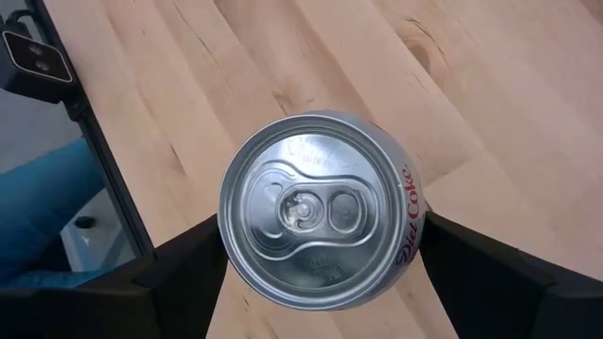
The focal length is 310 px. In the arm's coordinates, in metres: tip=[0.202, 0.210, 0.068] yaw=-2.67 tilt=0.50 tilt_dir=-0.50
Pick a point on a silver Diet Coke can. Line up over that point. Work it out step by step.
Silver Diet Coke can: pixel (320, 212)
Where the gripper would land: (328, 222)
Offset right in the picture ≈ 0.003 m
Offset up in the picture ≈ 0.006 m
Picture right, in the arm's axes = (cos(yaw), sin(yaw)) = (cos(-2.67), sin(-2.67)) = (-0.891, -0.454)
Picture up, in the arm's axes = (-sin(yaw), cos(yaw)) = (0.454, -0.891)
Move = offset right · picture right + offset up · picture up = 0.003 · (-0.891, -0.454) + 0.006 · (0.454, -0.891) = (0.000, -0.007) m
Target = tip + move = (0.202, 0.210) + (0.000, -0.007) = (0.202, 0.203) m
Length of the move = √(0.000² + (-0.007)²) = 0.007 m
Lined up to begin with (within 0.02 m)? 0.007 < 0.02, so yes
